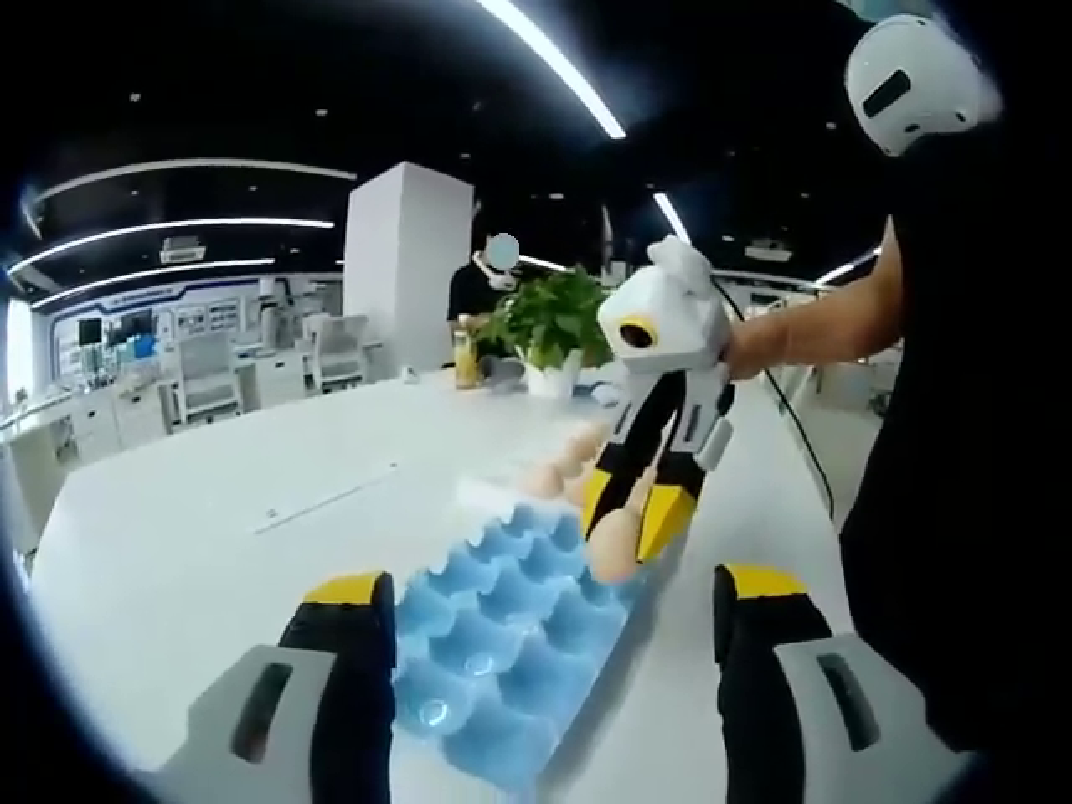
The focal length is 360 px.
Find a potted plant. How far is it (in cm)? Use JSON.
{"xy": [545, 322], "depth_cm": 79.1}
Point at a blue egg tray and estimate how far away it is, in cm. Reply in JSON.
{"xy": [508, 635], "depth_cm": 18.1}
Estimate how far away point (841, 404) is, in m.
3.721
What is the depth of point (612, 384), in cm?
89.9
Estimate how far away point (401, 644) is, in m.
0.172
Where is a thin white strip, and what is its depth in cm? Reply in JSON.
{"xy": [273, 221], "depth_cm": 329.4}
